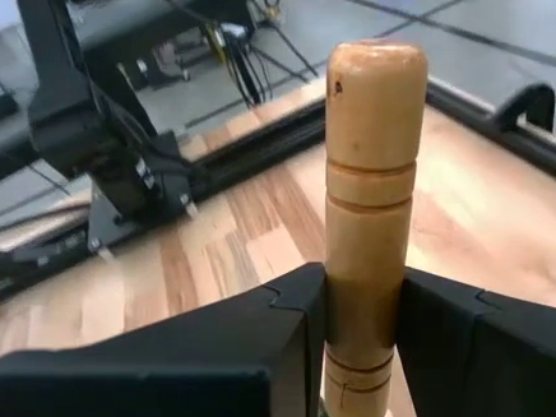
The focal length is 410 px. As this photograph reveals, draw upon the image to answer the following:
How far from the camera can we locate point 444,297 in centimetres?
7.1

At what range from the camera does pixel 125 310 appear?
0.414 meters

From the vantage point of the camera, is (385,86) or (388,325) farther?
(388,325)

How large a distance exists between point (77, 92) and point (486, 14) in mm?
3054

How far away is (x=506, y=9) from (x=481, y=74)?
0.888 meters

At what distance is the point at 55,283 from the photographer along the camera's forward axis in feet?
1.600

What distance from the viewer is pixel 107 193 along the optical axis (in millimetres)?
475

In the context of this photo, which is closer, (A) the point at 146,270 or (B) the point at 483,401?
(B) the point at 483,401

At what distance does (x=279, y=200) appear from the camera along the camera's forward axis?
1.501 ft

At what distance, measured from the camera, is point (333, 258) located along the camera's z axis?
0.088 metres

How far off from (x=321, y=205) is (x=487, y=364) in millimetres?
370

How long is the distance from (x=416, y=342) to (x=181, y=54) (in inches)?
156.28

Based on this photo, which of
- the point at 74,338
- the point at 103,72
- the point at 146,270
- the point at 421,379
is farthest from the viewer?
the point at 103,72

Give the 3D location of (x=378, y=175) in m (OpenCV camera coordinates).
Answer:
(0.018, -0.006, 0.075)

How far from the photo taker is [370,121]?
0.070m

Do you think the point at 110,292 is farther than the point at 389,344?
Yes

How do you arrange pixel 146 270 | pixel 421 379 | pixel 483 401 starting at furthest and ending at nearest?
1. pixel 146 270
2. pixel 421 379
3. pixel 483 401

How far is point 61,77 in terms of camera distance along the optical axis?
426 mm

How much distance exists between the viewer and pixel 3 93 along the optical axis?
0.820 metres

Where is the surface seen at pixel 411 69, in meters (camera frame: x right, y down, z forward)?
(0.023, -0.023, 0.068)

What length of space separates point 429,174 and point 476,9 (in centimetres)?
306.0

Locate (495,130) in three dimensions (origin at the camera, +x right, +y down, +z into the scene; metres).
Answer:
(0.218, -0.078, 0.395)

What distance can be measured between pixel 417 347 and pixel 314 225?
1.067 feet
